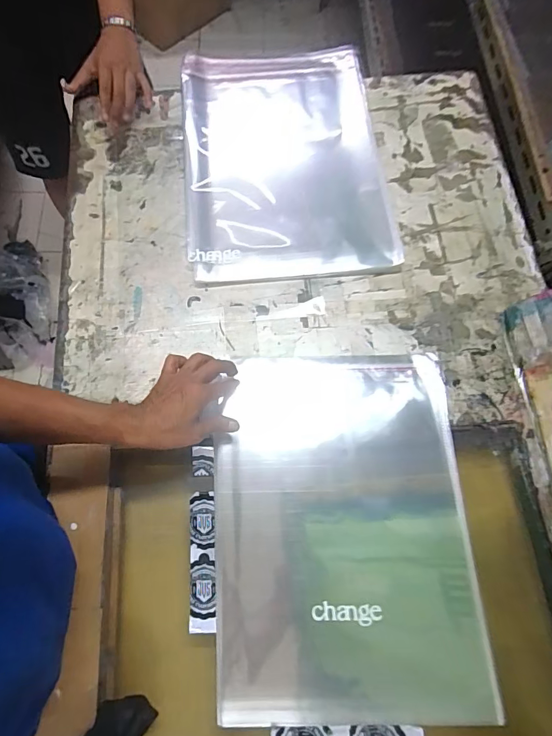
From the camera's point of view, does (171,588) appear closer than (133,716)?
No

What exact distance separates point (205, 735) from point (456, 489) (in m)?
0.420

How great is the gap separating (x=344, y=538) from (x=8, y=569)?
0.574 m

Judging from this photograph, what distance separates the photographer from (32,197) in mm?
1576

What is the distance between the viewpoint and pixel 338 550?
0.701 meters

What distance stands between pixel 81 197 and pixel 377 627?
0.831m

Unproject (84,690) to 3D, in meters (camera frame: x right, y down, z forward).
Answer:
(-0.212, 0.354, 0.385)

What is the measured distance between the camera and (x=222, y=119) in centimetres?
72.6

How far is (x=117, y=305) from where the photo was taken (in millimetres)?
583

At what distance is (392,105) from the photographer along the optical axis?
0.786 metres

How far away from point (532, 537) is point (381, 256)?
1.373 ft

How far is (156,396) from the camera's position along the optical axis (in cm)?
46.6

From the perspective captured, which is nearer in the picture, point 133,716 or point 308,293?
point 133,716

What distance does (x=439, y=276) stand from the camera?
666 mm

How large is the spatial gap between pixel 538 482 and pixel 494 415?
93mm

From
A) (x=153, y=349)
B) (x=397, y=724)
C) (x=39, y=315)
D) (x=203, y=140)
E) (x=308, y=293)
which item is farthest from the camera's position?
(x=39, y=315)

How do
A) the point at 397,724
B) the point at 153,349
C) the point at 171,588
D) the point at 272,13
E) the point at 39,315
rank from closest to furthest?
the point at 397,724 < the point at 171,588 < the point at 153,349 < the point at 39,315 < the point at 272,13

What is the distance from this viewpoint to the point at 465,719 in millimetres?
431

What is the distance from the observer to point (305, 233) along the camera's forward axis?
0.681 m

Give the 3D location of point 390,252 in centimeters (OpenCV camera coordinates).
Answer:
(15.3, -16.1, 65.3)

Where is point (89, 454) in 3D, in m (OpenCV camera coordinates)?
(-0.250, 0.117, 0.495)

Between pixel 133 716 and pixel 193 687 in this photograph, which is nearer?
pixel 133 716

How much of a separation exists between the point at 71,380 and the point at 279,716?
1.554 feet
